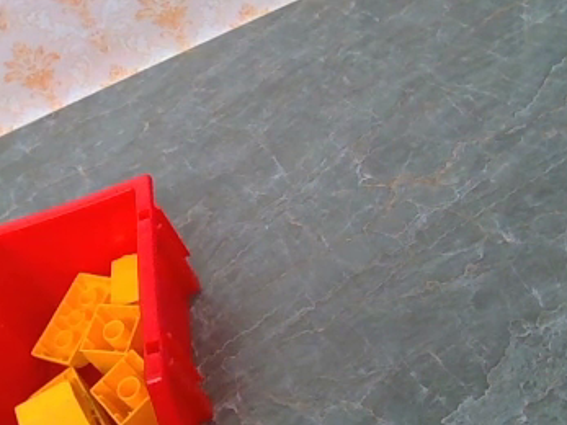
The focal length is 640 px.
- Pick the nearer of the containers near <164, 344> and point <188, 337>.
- The containers near <164, 344>.
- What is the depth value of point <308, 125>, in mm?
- 487 millimeters.
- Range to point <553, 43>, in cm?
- 47.1 centimeters.
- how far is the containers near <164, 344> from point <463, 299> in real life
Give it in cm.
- 16.6 centimeters.
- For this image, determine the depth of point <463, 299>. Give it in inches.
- 14.1 inches.
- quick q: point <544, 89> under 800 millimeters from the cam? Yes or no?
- Yes.
